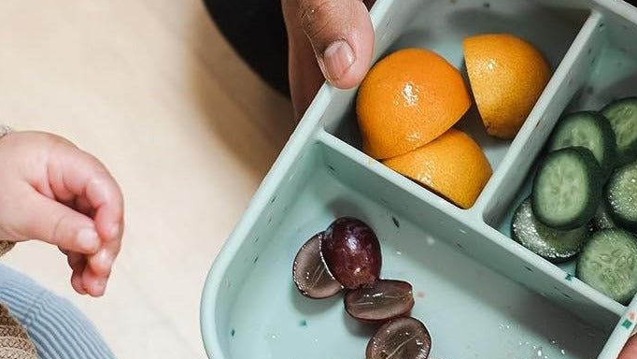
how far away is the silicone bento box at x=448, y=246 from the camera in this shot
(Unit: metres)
0.634
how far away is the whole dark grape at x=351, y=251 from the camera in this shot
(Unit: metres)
0.616
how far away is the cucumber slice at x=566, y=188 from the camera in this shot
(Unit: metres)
0.609
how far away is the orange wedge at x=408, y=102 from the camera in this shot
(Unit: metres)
0.609
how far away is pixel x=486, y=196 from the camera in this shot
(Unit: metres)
0.607
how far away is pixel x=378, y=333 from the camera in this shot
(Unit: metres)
0.622
